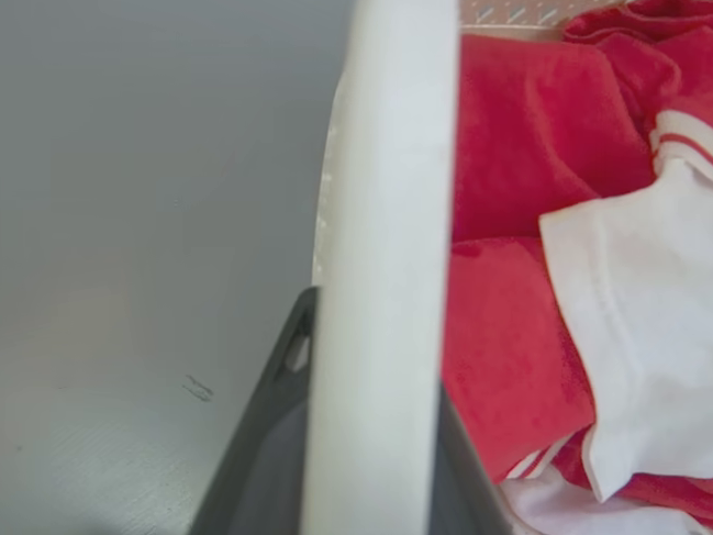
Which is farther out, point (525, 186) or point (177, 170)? Point (177, 170).
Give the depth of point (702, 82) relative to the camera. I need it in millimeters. 144 mm.
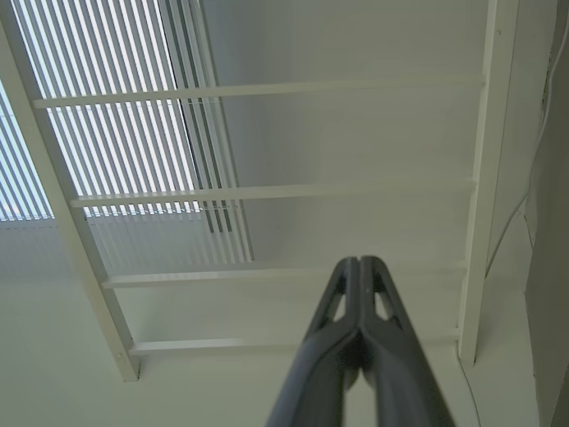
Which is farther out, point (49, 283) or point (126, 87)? Point (49, 283).
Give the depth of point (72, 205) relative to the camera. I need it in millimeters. 849 mm.
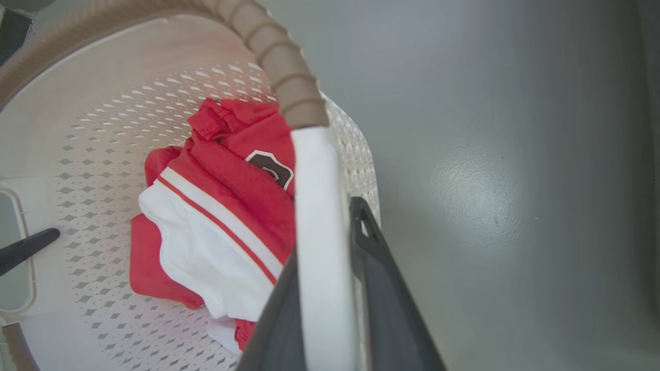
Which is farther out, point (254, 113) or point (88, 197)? Point (88, 197).
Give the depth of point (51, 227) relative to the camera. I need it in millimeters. 200 mm.
